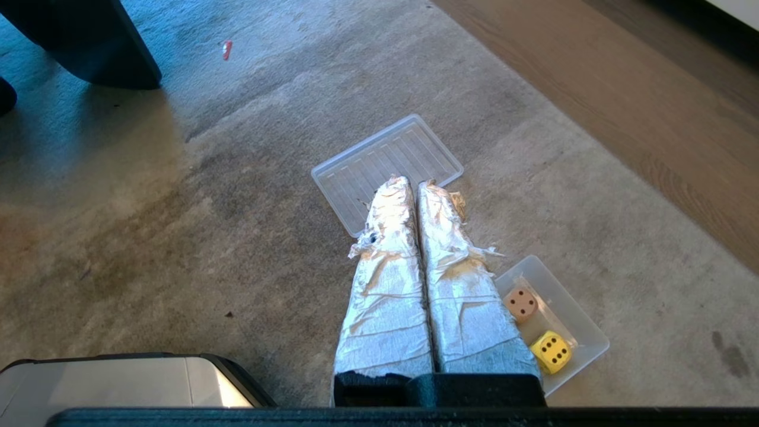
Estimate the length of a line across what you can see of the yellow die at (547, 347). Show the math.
Real span: about 5.5 cm
Edge pixels: (539, 337), (563, 366)
Apparent span = sqrt((563 - 539)^2 + (366 - 337)^2) = 38 px
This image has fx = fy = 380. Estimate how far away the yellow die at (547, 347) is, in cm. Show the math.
Depth = focal length * real span / apparent span = 380 * 5.5 / 38 = 55.0 cm
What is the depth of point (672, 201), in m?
0.738
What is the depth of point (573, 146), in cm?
80.0
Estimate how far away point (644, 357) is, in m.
0.626
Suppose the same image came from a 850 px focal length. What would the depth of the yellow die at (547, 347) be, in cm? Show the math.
Depth = focal length * real span / apparent span = 850 * 5.5 / 38 = 123.0 cm
